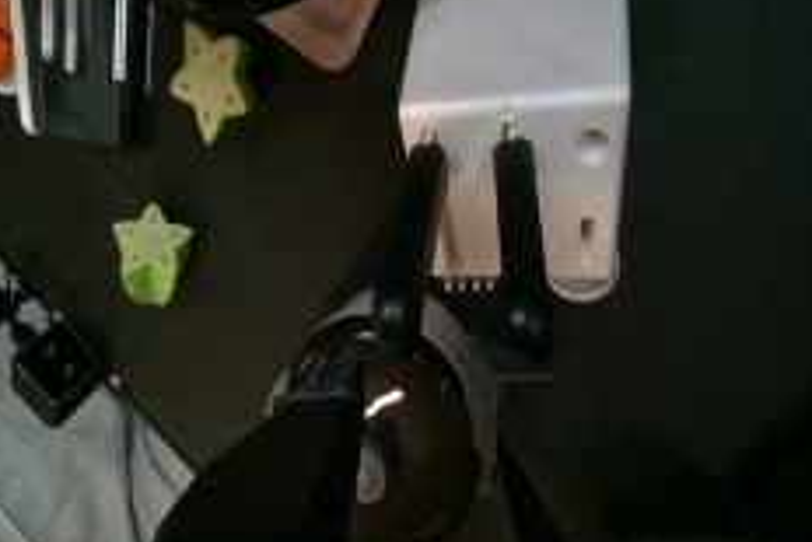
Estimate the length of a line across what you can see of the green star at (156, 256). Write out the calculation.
Real size ≈ 4.4 cm
Edges: (115, 246), (183, 263)
Apparent size = √((183 - 115)² + (263 - 246)²) = 70 px
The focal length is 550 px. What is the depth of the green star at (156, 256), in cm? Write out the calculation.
Depth = focal length · real size / apparent size = 550 · 4.4 / 70 = 34.6 cm
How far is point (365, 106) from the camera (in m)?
0.31
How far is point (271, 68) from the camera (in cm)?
32.0
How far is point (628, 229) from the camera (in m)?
0.29
